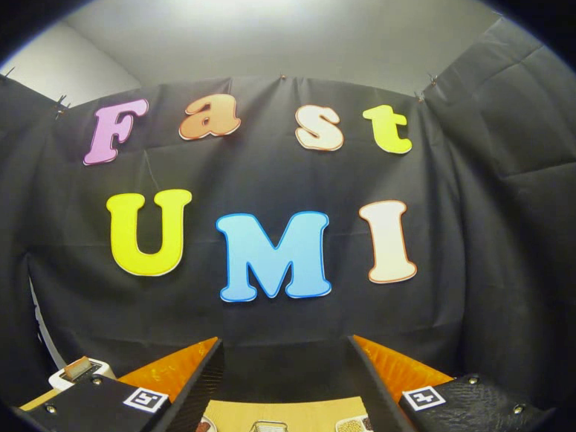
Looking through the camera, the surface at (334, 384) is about 23.4 inches away.
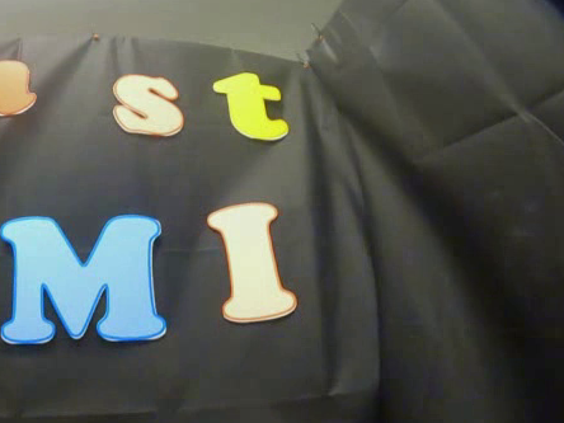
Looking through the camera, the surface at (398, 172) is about 38.5 inches away.
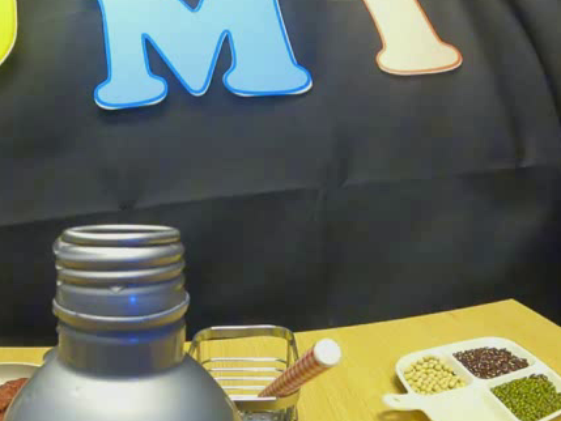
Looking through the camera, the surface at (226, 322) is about 23.5 inches away.
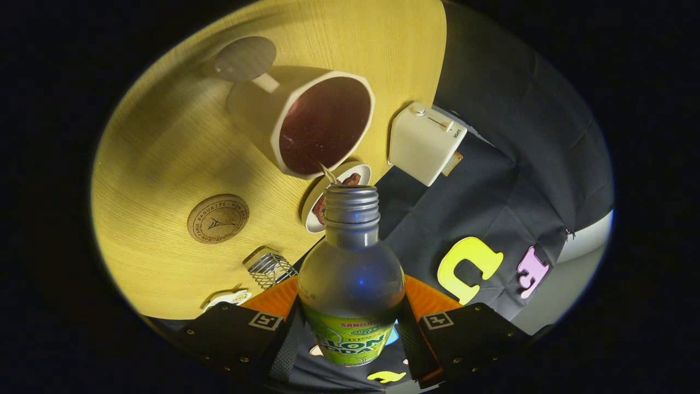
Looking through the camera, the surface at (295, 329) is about 2.8 inches away.
